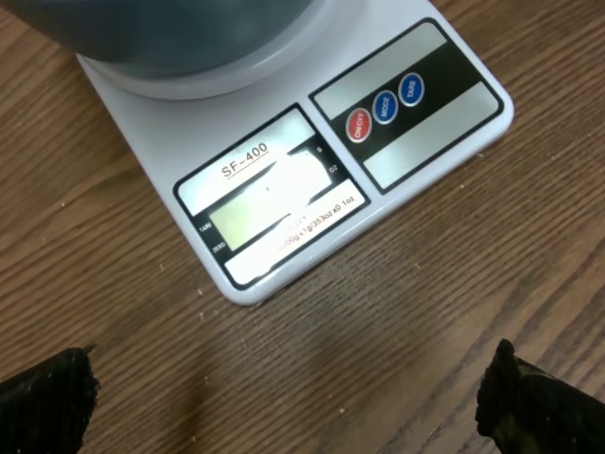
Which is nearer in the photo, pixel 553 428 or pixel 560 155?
pixel 553 428

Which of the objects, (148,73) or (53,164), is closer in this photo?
(148,73)

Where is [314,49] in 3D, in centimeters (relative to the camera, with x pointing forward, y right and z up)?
(18.5, 0.5, 8.0)

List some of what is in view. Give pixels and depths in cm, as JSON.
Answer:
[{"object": "display", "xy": [269, 201], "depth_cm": 17.6}, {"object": "white scale", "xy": [421, 139], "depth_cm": 17.8}]

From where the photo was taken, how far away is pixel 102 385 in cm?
18.0

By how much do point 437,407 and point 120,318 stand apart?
144mm

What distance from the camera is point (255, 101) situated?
18.4 centimetres

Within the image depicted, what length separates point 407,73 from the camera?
183mm

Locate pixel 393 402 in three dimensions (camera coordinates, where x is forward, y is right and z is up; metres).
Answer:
(0.168, 0.037, -0.072)

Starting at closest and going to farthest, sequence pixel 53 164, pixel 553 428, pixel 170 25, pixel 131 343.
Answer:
pixel 553 428, pixel 170 25, pixel 131 343, pixel 53 164

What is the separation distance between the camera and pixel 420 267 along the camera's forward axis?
180 mm

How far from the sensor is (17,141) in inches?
8.61

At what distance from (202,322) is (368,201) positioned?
0.299ft

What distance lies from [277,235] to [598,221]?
0.139 metres

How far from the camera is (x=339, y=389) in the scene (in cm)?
17.1

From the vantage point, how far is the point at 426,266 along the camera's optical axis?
0.180m

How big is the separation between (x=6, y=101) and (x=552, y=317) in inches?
11.70

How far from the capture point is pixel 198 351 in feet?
0.591
